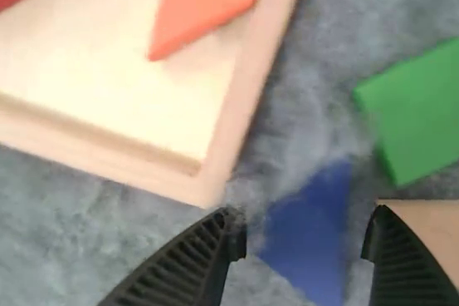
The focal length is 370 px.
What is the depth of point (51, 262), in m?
0.136
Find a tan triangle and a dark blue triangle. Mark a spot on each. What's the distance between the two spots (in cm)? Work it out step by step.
Tan triangle: at (444, 234), depth ≈ 12.5 cm
Dark blue triangle: at (311, 237), depth ≈ 13.1 cm
Offset across the image ≈ 4.4 cm
Depth offset = 13.1 − 12.5 = 0.6 cm
Total distance = √(offset across the image² + depth offset²) = √(4.4² + 0.6²) = 4.4 cm
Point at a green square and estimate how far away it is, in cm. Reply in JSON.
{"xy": [427, 108], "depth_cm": 11.3}
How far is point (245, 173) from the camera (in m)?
0.127
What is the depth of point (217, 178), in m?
0.118
